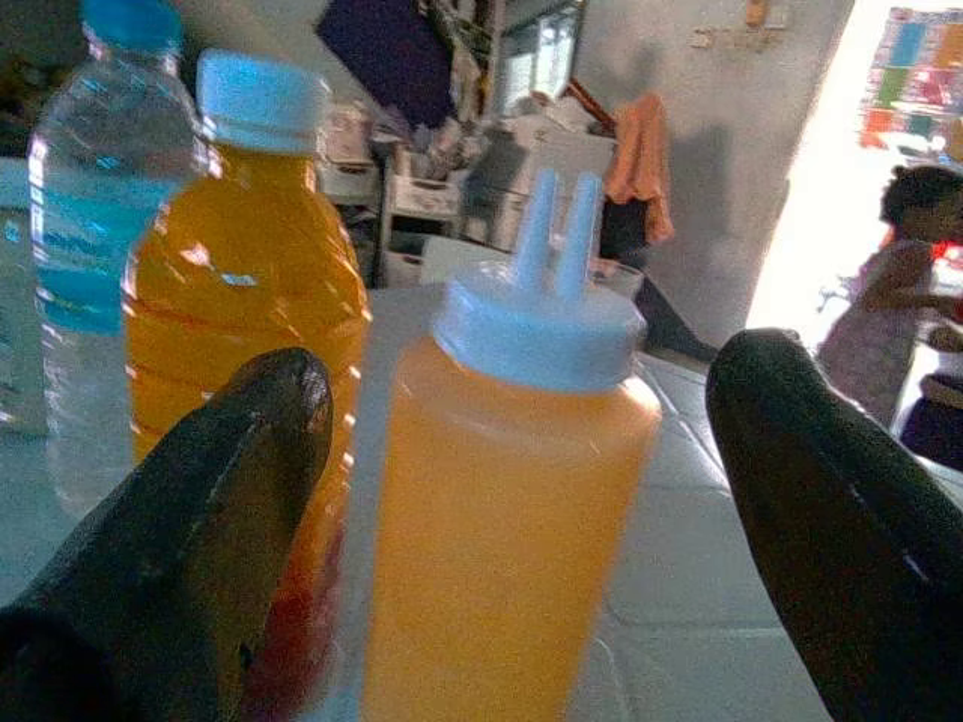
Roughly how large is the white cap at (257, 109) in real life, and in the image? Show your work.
Actual size ≈ 2.0 cm
Opposite edges: (250, 148), (268, 61)
Size in pixels = √((268 - 250)² + (148 - 61)²) = 89 px
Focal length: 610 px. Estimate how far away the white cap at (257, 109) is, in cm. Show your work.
Depth = focal length · actual size / size in pixels = 610 · 2.0 / 89 = 13.7 cm
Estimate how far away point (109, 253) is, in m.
0.210
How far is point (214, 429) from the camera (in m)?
0.071
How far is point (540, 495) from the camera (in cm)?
11.1
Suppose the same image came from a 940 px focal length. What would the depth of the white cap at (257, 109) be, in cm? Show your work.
Depth = focal length · actual size / size in pixels = 940 · 2.0 / 89 = 21.1 cm
